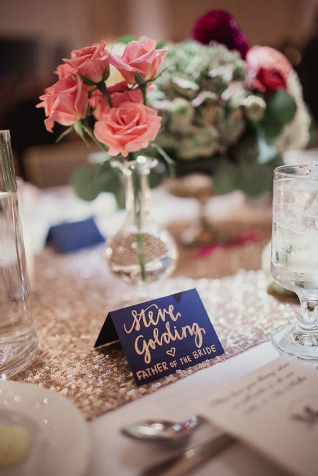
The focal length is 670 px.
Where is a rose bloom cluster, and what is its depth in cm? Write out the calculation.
Pixel: (105, 99)
Edge pixels: (36, 106), (155, 78)
Size in pixels = √((155 - 36)² + (106 - 78)²) = 122 px
True size ≈ 10.8 cm
Distance = focal length · true size / size in pixels = 670 · 10.8 / 122 = 59.3 cm
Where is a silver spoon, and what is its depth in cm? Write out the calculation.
Pixel: (162, 430)
Edge pixels: (122, 432), (204, 420)
Size in pixels = √((204 - 122)² + (432 - 420)²) = 83 px
True size ≈ 6.1 cm
Distance = focal length · true size / size in pixels = 670 · 6.1 / 83 = 49.2 cm
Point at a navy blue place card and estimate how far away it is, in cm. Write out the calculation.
Pixel: (162, 335)
Edge pixels: (96, 341), (213, 330)
Size in pixels = √((213 - 96)² + (341 - 330)²) = 118 px
True size ≈ 10.1 cm
Distance = focal length · true size / size in pixels = 670 · 10.1 / 118 = 57.3 cm
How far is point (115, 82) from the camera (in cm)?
61.8
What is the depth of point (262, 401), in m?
0.493
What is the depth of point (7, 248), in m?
0.572
